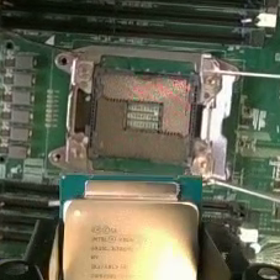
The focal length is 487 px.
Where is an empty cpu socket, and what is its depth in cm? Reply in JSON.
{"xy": [136, 110], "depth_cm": 27.5}
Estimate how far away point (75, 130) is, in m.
0.280
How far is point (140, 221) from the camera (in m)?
0.140
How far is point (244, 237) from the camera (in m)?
0.263
